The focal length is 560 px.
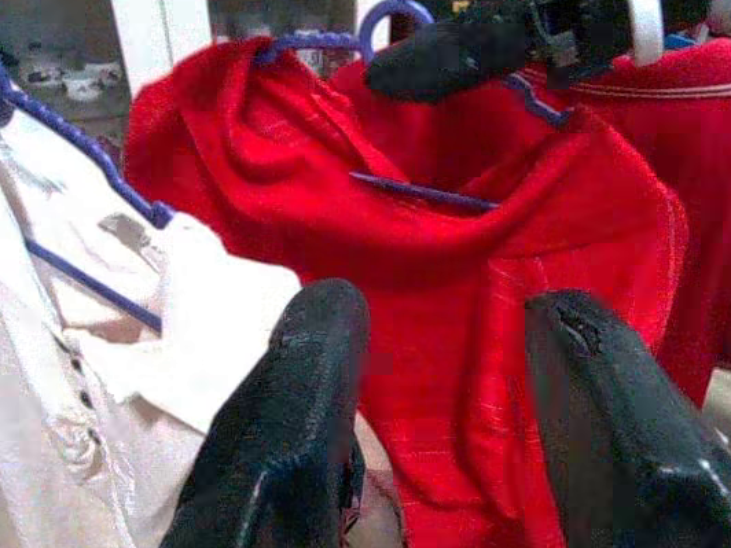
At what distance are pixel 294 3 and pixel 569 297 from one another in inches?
37.20

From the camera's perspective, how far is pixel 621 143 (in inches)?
10.94

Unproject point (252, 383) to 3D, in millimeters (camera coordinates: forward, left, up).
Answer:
(71, 14, -14)

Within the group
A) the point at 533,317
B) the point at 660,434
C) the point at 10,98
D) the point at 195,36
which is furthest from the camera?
the point at 195,36

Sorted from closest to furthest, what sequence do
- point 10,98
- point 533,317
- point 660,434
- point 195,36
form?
point 660,434 < point 533,317 < point 10,98 < point 195,36

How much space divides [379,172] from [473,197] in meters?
0.054

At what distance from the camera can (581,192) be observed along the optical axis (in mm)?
290

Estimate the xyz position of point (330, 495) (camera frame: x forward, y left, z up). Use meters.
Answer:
(0.067, 0.004, -0.026)

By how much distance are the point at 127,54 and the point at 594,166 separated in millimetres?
739

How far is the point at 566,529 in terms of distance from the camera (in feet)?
0.243

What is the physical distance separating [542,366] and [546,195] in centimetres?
22.8

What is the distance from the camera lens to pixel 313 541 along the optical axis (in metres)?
0.067

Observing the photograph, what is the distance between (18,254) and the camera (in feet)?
0.831

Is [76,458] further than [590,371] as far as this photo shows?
Yes

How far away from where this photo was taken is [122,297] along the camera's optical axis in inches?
10.77

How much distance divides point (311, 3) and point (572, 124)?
0.751m

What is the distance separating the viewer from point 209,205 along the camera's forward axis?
33.4 cm

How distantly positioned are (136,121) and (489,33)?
202 millimetres

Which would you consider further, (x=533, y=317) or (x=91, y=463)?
(x=91, y=463)

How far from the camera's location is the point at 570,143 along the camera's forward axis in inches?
11.16

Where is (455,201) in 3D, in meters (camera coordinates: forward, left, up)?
(0.308, -0.050, 0.040)

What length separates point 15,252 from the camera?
256mm

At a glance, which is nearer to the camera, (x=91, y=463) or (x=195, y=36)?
(x=91, y=463)
